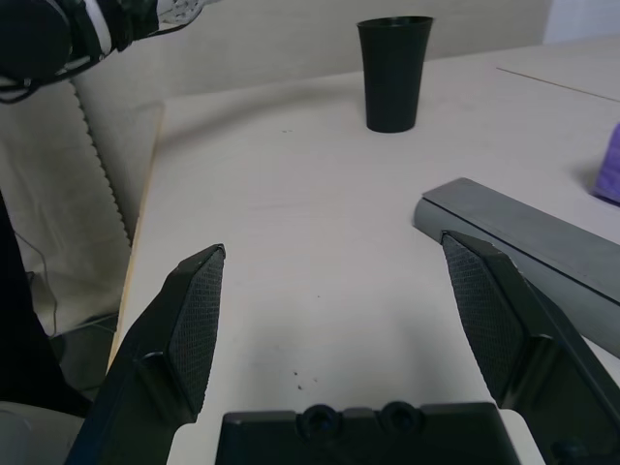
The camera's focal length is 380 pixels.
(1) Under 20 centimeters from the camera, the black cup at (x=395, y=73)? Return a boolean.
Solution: false
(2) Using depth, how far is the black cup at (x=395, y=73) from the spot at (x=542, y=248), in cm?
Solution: 28 centimeters
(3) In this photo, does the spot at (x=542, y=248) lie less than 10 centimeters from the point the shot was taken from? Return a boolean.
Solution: false
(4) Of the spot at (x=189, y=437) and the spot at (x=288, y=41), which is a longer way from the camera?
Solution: the spot at (x=288, y=41)
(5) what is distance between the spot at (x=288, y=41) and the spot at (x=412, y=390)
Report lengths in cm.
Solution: 99 centimeters
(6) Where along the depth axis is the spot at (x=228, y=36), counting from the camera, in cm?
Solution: 96 centimeters
